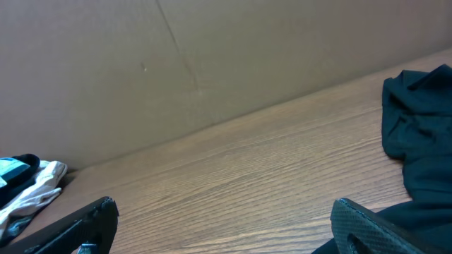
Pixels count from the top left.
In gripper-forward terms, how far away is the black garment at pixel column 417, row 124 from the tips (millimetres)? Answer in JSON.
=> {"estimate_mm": 233}
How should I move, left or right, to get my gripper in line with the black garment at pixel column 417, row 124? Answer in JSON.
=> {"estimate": "right"}
